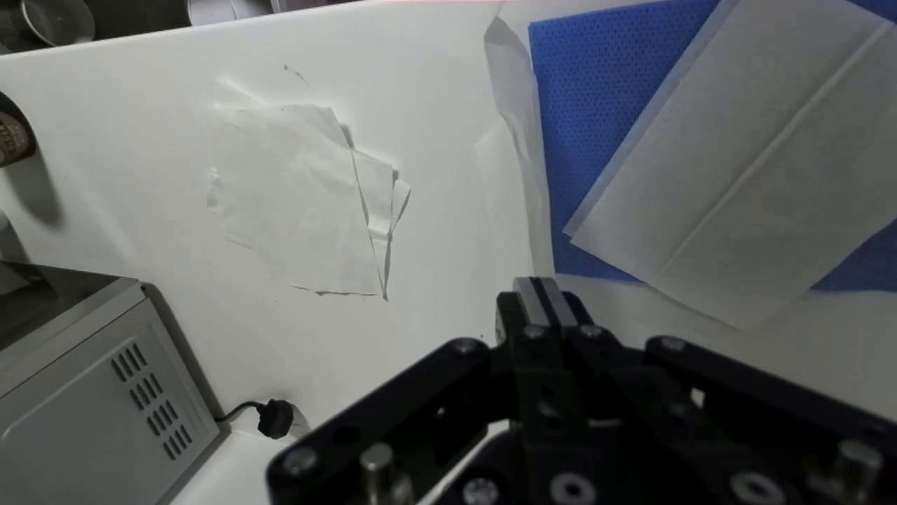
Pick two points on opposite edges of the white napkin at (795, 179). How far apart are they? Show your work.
Physical size ≈ 15.0 cm
Endpoints: (673, 90), (871, 234)
Apparent size = sqrt((871 - 673)^2 + (234 - 90)^2) = 245 px
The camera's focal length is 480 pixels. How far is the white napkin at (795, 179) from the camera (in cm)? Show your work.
Distance = focal length * physical size / apparent size = 480 * 15.0 / 245 = 29.4 cm
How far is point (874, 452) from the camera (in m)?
0.08
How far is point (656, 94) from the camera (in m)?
0.30
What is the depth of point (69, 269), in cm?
69.2
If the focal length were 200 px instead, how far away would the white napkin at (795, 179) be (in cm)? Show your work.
Distance = focal length * physical size / apparent size = 200 * 15.0 / 245 = 12.2 cm
